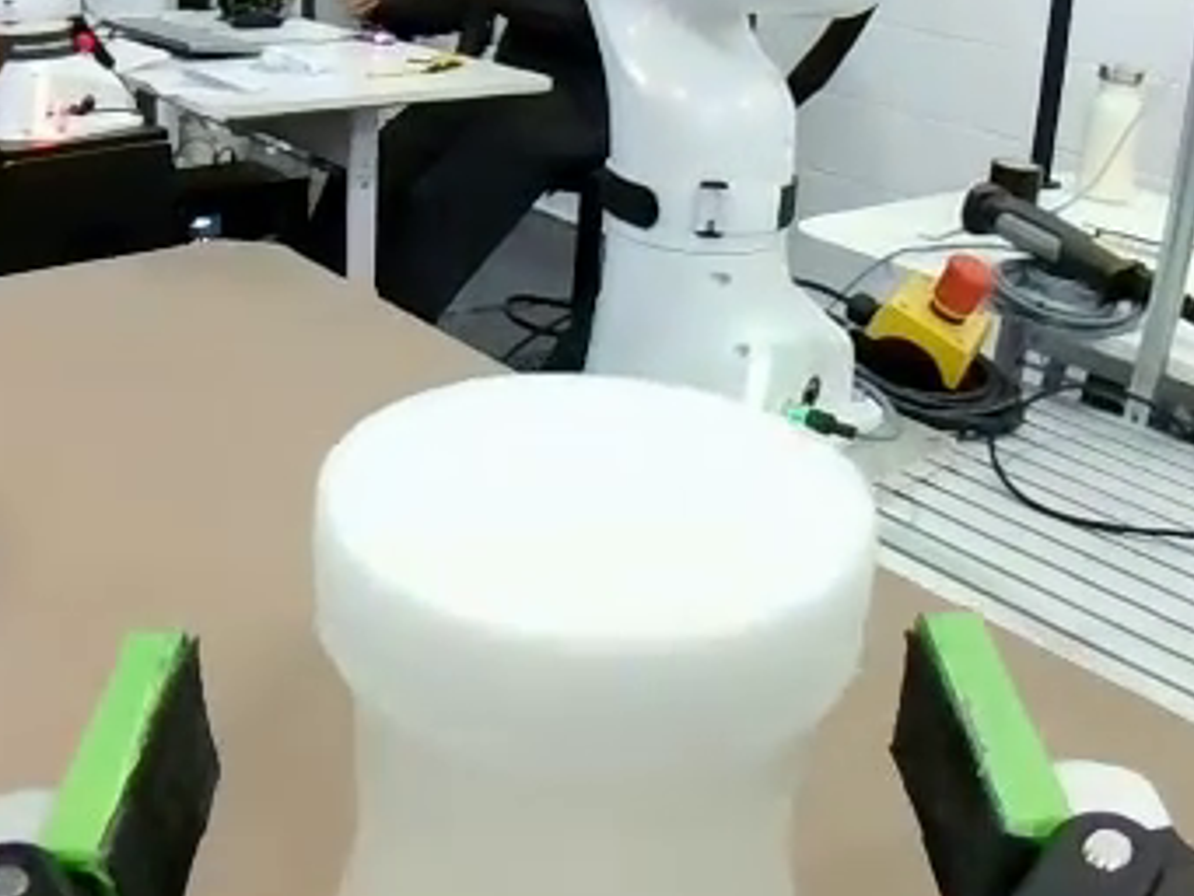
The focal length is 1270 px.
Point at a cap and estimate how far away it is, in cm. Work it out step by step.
Pixel: (597, 551)
Endpoints: (318, 570), (863, 600)
Size in the image = √((863 − 318)² + (600 − 570)²) = 546 px
Actual size ≈ 4.5 cm
Depth = focal length × actual size / size in the image = 1270 × 4.5 / 546 = 10.5 cm
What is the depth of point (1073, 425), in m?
0.890
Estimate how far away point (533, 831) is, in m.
0.098
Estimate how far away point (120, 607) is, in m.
0.381
